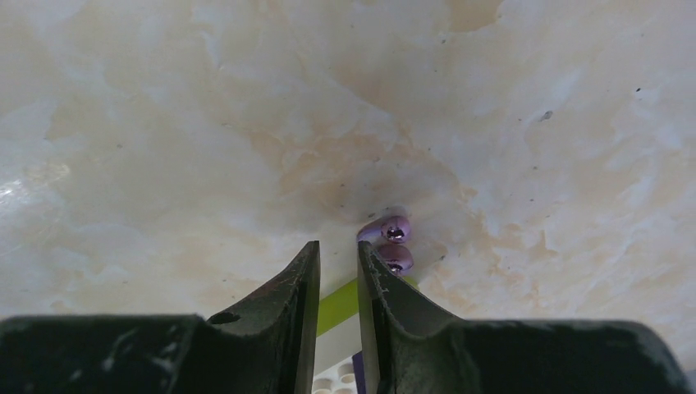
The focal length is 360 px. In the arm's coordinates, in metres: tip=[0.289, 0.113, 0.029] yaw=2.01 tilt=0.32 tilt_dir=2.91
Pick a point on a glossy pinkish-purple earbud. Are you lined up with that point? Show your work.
Glossy pinkish-purple earbud: at (395, 254)
Spot straight below the gripper: (332, 226)
Gap right in the picture ≈ 0.028 m
Gap up in the picture ≈ -0.016 m
Picture right, in the arm's axes = (cos(yaw), sin(yaw)) = (cos(2.01), sin(2.01)) = (-0.425, 0.905)
Picture up, in the arm's axes = (-sin(yaw), cos(yaw)) = (-0.905, -0.425)
Move = gap right × picture right + gap up × picture up = 0.028 × (-0.425, 0.905) + (-0.016) × (-0.905, -0.425) = (0.003, 0.032) m
Target = tip + move = (0.289, 0.113) + (0.003, 0.032) = (0.292, 0.145) m
Length of the move = √(0.003² + 0.032²) = 0.032 m
Lined up (within 0.02 m)? 0.032 ≥ 0.02, so no
